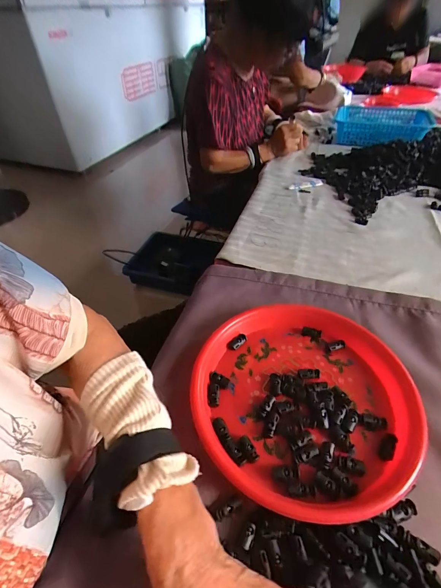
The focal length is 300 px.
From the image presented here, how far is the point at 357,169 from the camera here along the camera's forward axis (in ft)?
2.715

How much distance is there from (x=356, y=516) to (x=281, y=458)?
0.264 ft

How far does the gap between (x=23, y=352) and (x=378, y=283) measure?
519mm

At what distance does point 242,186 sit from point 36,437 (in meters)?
0.974

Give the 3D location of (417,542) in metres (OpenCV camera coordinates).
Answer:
(0.175, 0.221, 0.265)

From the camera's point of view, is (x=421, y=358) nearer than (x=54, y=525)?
No

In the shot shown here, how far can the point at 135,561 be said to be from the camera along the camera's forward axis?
247 millimetres

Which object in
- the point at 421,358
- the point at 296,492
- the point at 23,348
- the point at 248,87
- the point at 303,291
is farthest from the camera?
the point at 248,87

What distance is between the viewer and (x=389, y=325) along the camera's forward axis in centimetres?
44.5

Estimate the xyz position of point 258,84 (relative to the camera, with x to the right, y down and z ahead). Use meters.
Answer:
(0.114, -0.629, 0.897)

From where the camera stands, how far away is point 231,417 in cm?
35.5

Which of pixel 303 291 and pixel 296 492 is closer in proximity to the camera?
pixel 296 492

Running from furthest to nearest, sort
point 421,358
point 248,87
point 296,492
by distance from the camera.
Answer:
point 248,87
point 421,358
point 296,492

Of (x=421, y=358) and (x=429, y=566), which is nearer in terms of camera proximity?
(x=429, y=566)

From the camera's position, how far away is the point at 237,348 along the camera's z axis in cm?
41.9

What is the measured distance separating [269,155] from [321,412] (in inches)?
35.55

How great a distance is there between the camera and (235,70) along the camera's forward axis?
860 millimetres

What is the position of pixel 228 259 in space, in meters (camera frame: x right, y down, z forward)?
(0.016, -0.066, 0.569)

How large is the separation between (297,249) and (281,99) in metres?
1.414

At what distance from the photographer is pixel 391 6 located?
4.667 ft

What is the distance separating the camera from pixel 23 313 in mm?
222

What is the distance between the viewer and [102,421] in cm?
25.7

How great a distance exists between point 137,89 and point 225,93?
6.129ft
